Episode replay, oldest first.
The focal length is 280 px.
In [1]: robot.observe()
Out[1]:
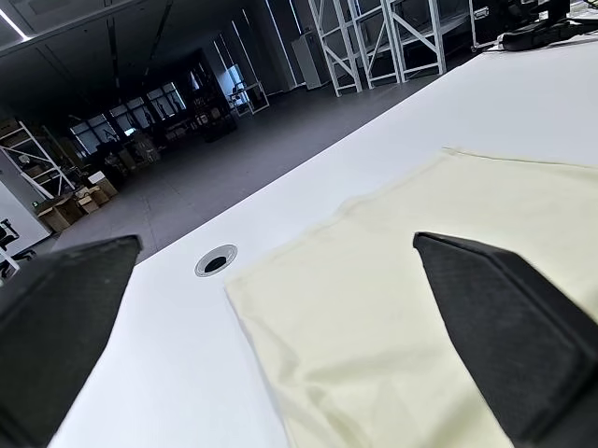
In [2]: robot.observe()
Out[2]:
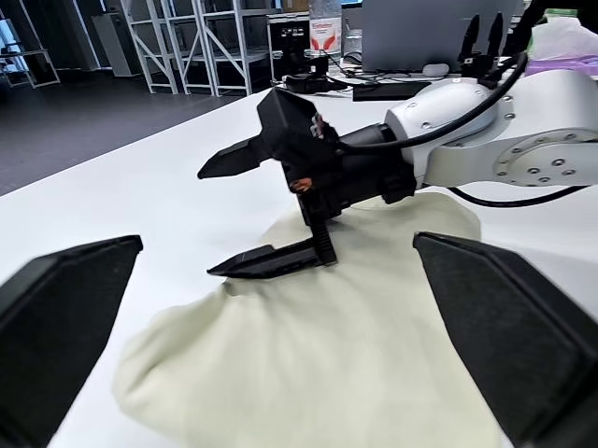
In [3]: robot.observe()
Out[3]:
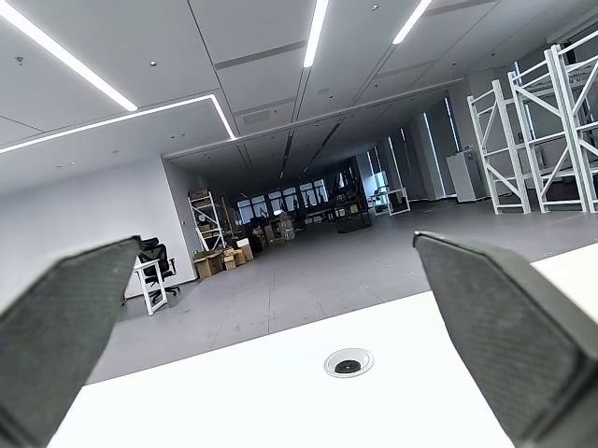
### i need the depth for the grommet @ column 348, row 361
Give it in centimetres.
36.8

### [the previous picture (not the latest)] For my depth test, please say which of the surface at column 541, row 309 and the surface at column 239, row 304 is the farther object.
surface at column 239, row 304

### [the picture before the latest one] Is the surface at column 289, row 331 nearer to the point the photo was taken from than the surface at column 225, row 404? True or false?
False.

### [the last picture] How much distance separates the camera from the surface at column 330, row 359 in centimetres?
38.3

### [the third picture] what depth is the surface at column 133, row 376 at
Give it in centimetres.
48.9

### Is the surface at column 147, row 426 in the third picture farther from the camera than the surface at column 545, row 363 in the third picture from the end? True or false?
True.

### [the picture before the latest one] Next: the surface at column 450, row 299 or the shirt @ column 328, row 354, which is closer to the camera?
surface at column 450, row 299

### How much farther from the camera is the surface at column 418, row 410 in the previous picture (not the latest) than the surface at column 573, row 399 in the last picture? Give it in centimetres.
10.4

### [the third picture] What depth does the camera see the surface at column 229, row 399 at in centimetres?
35.9

